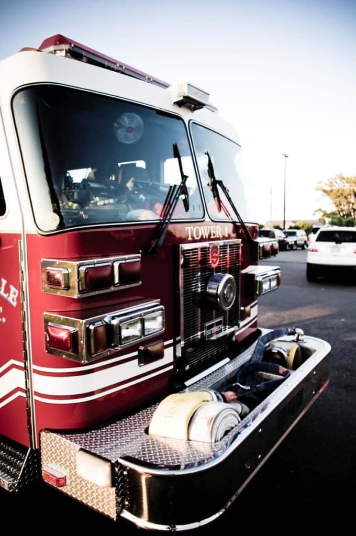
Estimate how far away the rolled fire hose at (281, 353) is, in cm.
321.5
